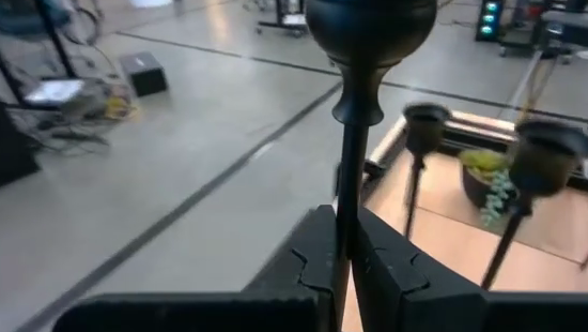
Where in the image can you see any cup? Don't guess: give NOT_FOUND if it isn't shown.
<373, 9>
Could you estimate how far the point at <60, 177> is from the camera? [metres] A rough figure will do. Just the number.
2.2
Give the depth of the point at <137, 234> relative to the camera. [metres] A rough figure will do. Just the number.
1.7
